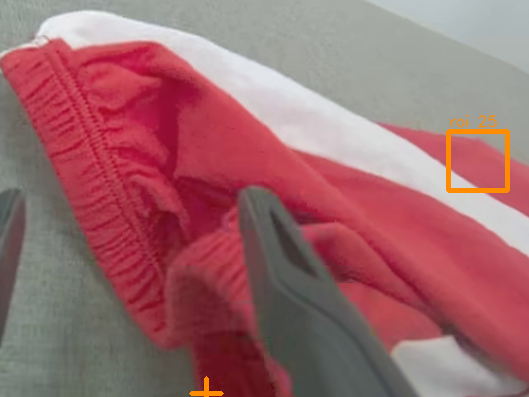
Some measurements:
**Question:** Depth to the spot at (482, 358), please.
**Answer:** 7.3 inches

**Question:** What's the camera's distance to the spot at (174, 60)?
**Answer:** 6.4 inches

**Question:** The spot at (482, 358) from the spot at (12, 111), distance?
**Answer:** 6.8 inches

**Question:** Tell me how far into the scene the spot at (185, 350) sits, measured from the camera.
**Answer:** 6.5 inches

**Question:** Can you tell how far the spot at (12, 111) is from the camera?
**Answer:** 6.8 inches

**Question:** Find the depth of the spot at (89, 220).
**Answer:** 6.2 inches

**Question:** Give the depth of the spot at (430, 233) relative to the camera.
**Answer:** 7.6 inches

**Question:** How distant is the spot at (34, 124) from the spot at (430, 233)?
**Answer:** 5.2 inches

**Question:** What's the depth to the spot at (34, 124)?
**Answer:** 6.2 inches

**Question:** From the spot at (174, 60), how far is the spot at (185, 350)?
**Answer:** 3.5 inches

